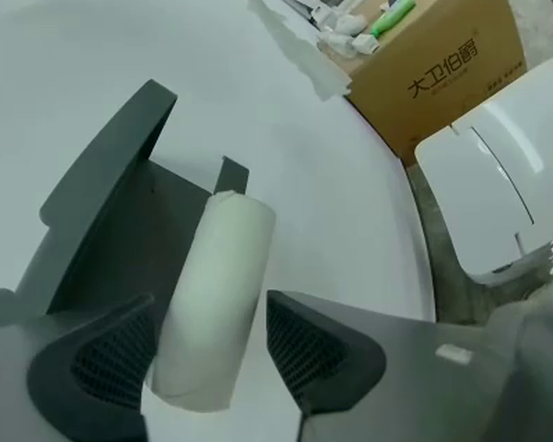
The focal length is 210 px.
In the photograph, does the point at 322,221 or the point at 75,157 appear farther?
the point at 322,221

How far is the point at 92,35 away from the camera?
0.14 meters

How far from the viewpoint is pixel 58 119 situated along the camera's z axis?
0.351 feet

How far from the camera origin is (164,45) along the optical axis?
221 mm

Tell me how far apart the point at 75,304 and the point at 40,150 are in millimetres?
132

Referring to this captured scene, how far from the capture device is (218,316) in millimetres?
83

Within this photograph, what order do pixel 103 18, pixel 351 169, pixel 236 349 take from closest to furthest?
pixel 236 349 → pixel 103 18 → pixel 351 169

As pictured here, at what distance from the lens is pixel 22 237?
7.9 cm

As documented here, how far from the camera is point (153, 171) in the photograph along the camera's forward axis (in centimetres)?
16.4

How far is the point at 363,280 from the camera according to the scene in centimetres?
37.9

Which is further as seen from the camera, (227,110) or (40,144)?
(227,110)

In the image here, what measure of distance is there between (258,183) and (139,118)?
0.600ft

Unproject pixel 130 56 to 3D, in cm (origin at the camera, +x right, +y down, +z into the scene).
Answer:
(-17.7, -21.6, 17.5)

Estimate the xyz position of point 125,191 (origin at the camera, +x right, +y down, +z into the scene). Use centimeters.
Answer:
(-12.5, -2.2, 14.3)

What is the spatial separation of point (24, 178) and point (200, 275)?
0.16 meters

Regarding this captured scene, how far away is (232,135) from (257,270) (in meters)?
0.21

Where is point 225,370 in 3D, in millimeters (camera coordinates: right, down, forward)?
(-18, 64, 79)

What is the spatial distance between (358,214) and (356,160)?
189 mm

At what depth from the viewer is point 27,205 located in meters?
0.08

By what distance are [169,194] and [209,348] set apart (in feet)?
0.46

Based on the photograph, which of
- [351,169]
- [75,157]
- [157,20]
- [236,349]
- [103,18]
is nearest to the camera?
[236,349]

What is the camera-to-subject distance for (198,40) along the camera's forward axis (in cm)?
28.1

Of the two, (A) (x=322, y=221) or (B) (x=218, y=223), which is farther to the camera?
(A) (x=322, y=221)
